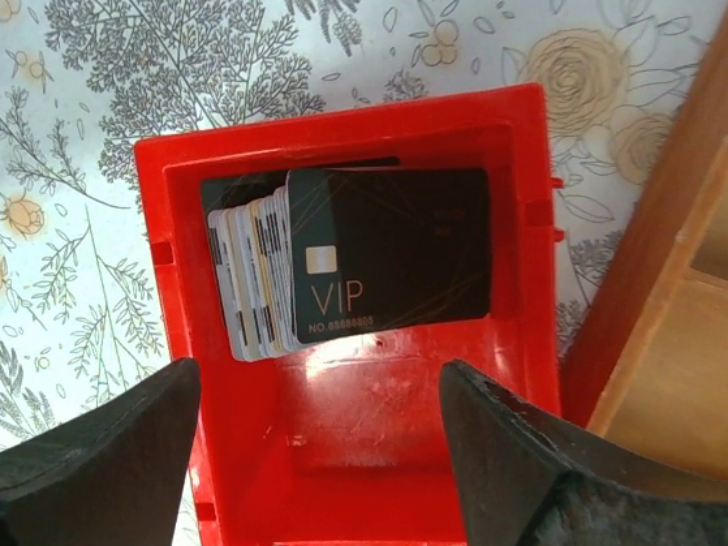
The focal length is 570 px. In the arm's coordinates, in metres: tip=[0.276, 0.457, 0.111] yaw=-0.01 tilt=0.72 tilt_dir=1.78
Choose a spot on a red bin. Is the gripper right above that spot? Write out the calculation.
Red bin: at (322, 477)
Where the gripper would land: (341, 334)
Offset right in the image ≈ -0.019 m
Offset up in the image ≈ -0.083 m
Image right, in the arm's axes = (cos(yaw), sin(yaw)) = (cos(-0.01), sin(-0.01)) = (1.000, -0.010)
Image up, in the arm's axes = (-sin(yaw), cos(yaw)) = (0.010, 1.000)
Move = offset right * image right + offset up * image up = -0.019 * (1.000, -0.010) + (-0.083) * (0.010, 1.000) = (-0.020, -0.083) m
Goal = tip + move = (0.276, 0.457) + (-0.020, -0.083) = (0.256, 0.374) m
Length of the move = sqrt((-0.020)^2 + (-0.083)^2) = 0.085 m
Lined up (within 0.02 m)? 0.085 >= 0.02, so no
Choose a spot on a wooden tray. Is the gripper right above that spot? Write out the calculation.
Wooden tray: at (716, 364)
Where the gripper would land: (341, 334)
Offset right in the image ≈ 0.141 m
Offset up in the image ≈ -0.023 m
Image right, in the arm's axes = (cos(yaw), sin(yaw)) = (cos(-0.01), sin(-0.01)) = (1.000, -0.010)
Image up, in the arm's axes = (-sin(yaw), cos(yaw)) = (0.010, 1.000)
Move = offset right * image right + offset up * image up = 0.141 * (1.000, -0.010) + (-0.023) * (0.010, 1.000) = (0.141, -0.024) m
Goal = tip + move = (0.276, 0.457) + (0.141, -0.024) = (0.417, 0.433) m
Length of the move = sqrt(0.141^2 + (-0.024)^2) = 0.143 m
Lined up (within 0.02 m)? 0.143 >= 0.02, so no
